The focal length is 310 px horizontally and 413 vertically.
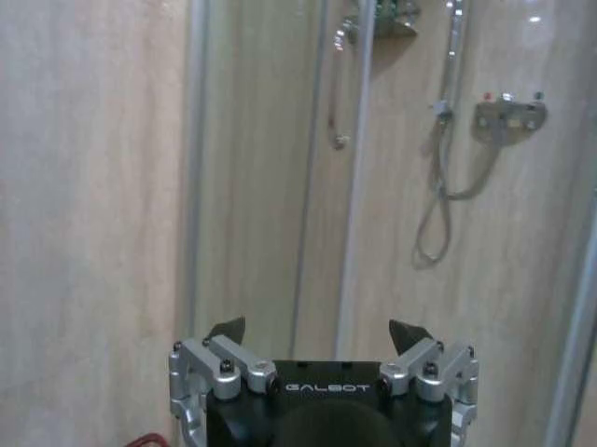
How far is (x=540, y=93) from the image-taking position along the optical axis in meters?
1.023

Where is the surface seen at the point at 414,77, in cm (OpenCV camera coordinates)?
(46.5, -46.4, 126.1)

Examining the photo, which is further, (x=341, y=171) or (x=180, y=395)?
(x=341, y=171)

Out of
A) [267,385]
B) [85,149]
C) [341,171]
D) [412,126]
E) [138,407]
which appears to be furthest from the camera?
[412,126]

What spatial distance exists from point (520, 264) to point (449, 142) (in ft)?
1.367

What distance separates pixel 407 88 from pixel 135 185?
107.0 cm

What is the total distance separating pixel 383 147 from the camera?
4.444 feet

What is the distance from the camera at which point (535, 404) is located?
1.056m

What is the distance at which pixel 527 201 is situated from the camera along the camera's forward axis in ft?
3.452

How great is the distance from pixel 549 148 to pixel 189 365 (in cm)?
125.3

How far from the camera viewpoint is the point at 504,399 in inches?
43.73

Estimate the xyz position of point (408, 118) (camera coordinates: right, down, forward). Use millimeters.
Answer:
(445, -342, 1285)

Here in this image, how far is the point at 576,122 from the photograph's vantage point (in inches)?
38.35

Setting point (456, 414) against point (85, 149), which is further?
point (85, 149)

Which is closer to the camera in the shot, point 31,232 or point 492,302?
point 31,232

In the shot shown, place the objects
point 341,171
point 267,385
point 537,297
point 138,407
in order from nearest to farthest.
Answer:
point 267,385, point 341,171, point 138,407, point 537,297

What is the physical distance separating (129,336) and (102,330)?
6.6 centimetres

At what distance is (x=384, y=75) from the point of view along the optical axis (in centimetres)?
133.8

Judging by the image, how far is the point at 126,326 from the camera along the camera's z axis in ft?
2.474

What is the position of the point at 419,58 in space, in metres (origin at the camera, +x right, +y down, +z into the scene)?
(0.479, -0.519, 1.247)

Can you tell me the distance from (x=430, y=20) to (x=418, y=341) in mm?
1320

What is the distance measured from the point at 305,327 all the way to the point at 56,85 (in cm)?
60.8

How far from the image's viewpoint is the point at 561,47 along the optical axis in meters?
0.988
